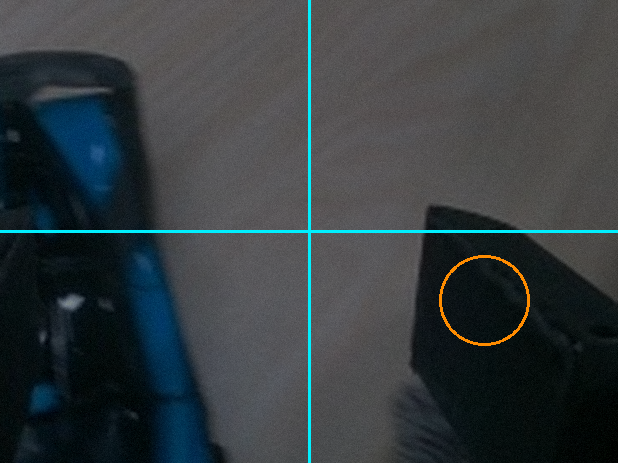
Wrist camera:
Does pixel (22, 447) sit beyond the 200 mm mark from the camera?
no

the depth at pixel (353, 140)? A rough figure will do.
about 213 mm

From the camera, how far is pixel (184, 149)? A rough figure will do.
about 201 mm

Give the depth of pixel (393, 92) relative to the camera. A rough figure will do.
about 227 mm

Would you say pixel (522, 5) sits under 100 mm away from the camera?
no

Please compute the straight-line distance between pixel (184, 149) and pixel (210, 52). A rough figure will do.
about 41 mm

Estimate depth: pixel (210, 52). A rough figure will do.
about 225 mm

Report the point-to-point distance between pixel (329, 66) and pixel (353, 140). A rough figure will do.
about 30 mm

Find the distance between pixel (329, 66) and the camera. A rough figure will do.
about 229 mm

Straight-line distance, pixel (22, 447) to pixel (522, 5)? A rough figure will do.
about 215 mm

